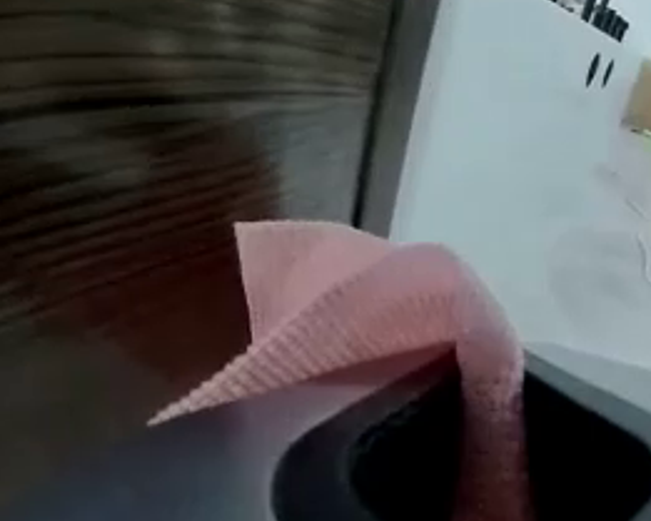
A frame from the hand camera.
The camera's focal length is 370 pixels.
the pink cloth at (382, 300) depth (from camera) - 9.8 centimetres.
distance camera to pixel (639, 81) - 211.4 centimetres.
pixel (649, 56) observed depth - 228.1 centimetres.
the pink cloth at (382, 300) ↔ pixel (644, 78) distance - 352.7 centimetres.
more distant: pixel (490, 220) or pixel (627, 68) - Pixel (627, 68).
